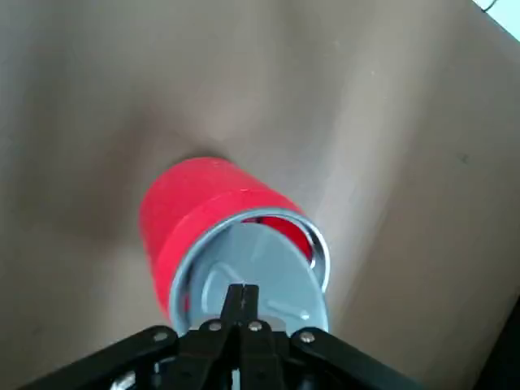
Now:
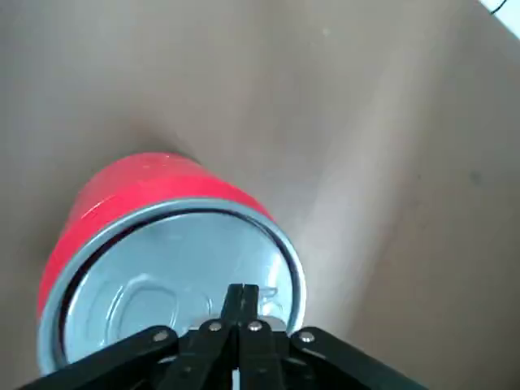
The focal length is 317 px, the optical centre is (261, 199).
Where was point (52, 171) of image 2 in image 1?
[121, 176]
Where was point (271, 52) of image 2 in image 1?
[290, 62]
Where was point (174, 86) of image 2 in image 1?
[212, 99]
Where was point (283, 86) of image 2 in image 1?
[300, 90]
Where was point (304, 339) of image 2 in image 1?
on the gripper
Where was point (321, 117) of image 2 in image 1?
[331, 114]
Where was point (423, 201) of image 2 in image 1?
[418, 179]
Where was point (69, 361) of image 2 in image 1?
[185, 315]
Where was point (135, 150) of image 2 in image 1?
[183, 154]
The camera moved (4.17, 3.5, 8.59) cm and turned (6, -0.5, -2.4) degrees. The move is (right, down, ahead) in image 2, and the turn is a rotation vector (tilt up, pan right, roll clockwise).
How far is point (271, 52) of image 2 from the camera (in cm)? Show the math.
Match in image 1: (290, 62)
Lens distortion: small
With the camera's turn undone = (290, 62) rotated by (-6, 0.5, 2.4) degrees = (296, 101)
Disparity in y = 101 − 52 = 49 px
Pixels from centre = 101 − 199 = -98 px
Depth = (focal length × move down − pixels from centre × move ahead) ÷ disparity = (317 × 3.5 − (-98) × 8.59) ÷ 49 = (1109.5 − (-841.82)) ÷ 49 = 1951.32 ÷ 49 = 39.8 cm
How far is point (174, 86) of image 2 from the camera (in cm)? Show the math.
Match in image 1: (212, 99)
Lens distortion: small
With the camera's turn undone = (212, 99) rotated by (-6, 0.5, 2.4) degrees = (220, 133)
Disparity in y = 133 − 86 = 47 px
Pixels from centre = 133 − 199 = -66 px
Depth = (focal length × move down − pixels from centre × move ahead) ÷ disparity = (317 × 3.5 − (-66) × 8.59) ÷ 47 = (1109.5 − (-566.94)) ÷ 47 = 1676.44 ÷ 47 = 35.7 cm
